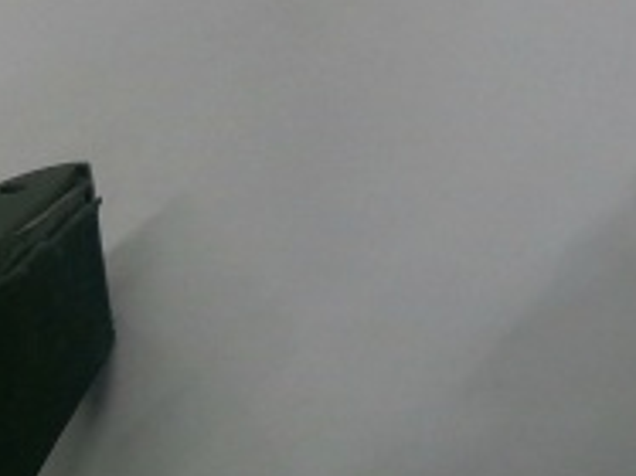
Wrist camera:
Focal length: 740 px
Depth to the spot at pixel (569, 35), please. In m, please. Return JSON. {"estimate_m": 0.132}
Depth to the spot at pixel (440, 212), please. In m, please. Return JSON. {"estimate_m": 0.118}
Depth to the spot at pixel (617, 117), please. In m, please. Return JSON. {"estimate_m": 0.125}
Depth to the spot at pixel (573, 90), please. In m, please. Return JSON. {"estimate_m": 0.127}
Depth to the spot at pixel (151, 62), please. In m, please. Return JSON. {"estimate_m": 0.131}
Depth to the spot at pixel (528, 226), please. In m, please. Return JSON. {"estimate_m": 0.117}
